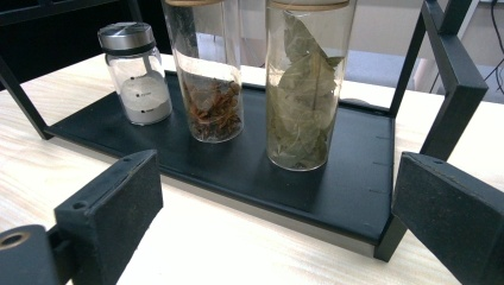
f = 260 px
Input: Suppose a bug flipped the camera feed horizontally. Would the short shaker jar at (x=126, y=38) then show up to the left or right of the leaf jar at (x=308, y=25)?
Output: Right.
Input: If this photo were flipped top-to-bottom, would the leaf jar at (x=308, y=25) appear to the right or left of the short shaker jar at (x=126, y=38)?
Output: Right.
